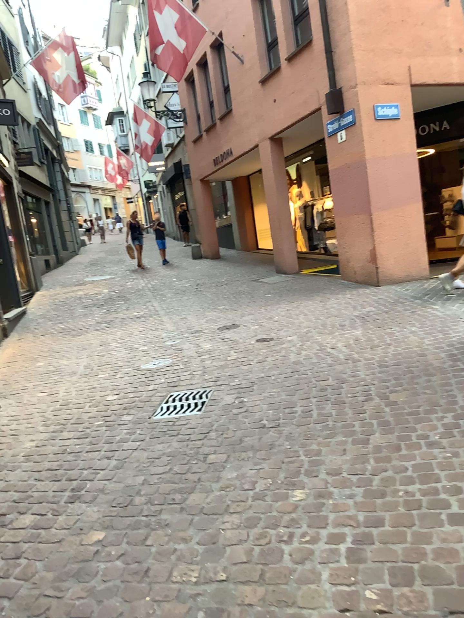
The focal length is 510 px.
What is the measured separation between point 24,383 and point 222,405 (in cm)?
221

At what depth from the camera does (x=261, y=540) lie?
2.08 metres

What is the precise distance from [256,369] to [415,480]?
7.14ft

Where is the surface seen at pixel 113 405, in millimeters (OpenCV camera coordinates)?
(-907, 800, 3982)

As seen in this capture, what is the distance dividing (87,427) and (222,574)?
1.95 metres

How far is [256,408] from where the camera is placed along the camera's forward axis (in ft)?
11.5

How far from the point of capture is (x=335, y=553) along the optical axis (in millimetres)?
1932

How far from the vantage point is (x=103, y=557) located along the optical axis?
216 centimetres

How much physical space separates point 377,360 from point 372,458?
5.49ft

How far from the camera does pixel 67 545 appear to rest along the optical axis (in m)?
2.28

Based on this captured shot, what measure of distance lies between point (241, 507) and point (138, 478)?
0.71 m

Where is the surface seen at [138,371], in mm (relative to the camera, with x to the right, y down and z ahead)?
(-869, 650, 4805)

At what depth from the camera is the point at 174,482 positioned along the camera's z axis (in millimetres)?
2656

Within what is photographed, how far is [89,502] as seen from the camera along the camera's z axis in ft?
8.57

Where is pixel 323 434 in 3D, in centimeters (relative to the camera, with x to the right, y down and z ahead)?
(53, 75, 293)

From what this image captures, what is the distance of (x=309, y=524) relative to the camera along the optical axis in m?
2.13

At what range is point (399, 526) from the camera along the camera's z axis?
6.62ft
